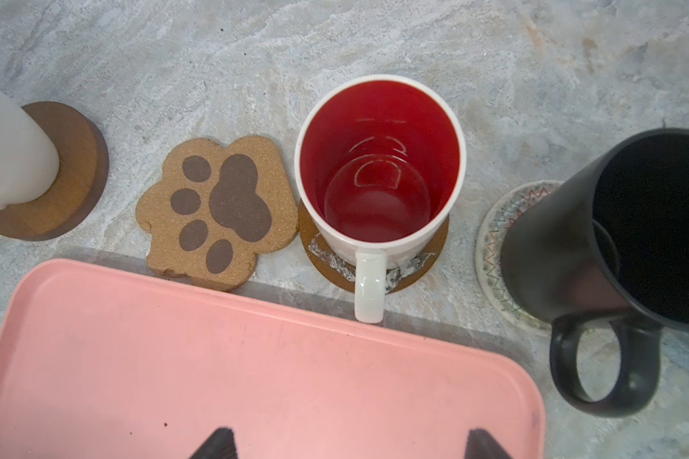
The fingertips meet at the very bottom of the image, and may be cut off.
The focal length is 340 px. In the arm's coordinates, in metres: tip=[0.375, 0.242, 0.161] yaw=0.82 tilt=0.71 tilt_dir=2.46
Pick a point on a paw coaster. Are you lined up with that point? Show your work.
Paw coaster: at (217, 210)
Where the gripper would land if lowered straight down: (368, 385)
Error right in the image: about -0.119 m
Error up in the image: about 0.123 m
Image right, in the arm's axes = (cos(yaw), sin(yaw)) = (cos(0.82), sin(0.82)) = (0.682, 0.731)
Image up, in the arm's axes = (-sin(yaw), cos(yaw)) = (-0.731, 0.682)
Move = error right * image right + error up * image up = -0.119 * (0.682, 0.731) + 0.123 * (-0.731, 0.682) = (-0.171, -0.003) m
Target = tip + move = (0.375, 0.242) + (-0.171, -0.003) = (0.204, 0.239) m
Length of the move = sqrt((-0.171)^2 + (-0.003)^2) = 0.171 m
Lined up (within 0.02 m)? 0.171 >= 0.02, so no
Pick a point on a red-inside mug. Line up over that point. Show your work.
Red-inside mug: at (379, 162)
Where the gripper would land if lowered straight down: (368, 385)
Error right in the image: about 0.009 m
Error up in the image: about 0.141 m
Image right, in the arm's axes = (cos(yaw), sin(yaw)) = (cos(0.82), sin(0.82)) = (0.682, 0.731)
Image up, in the arm's axes = (-sin(yaw), cos(yaw)) = (-0.731, 0.682)
Move = error right * image right + error up * image up = 0.009 * (0.682, 0.731) + 0.141 * (-0.731, 0.682) = (-0.097, 0.103) m
Target = tip + move = (0.375, 0.242) + (-0.097, 0.103) = (0.278, 0.345) m
Length of the move = sqrt((-0.097)^2 + 0.103^2) = 0.141 m
Lined up before the move (within 0.02 m)? 0.141 >= 0.02, so no
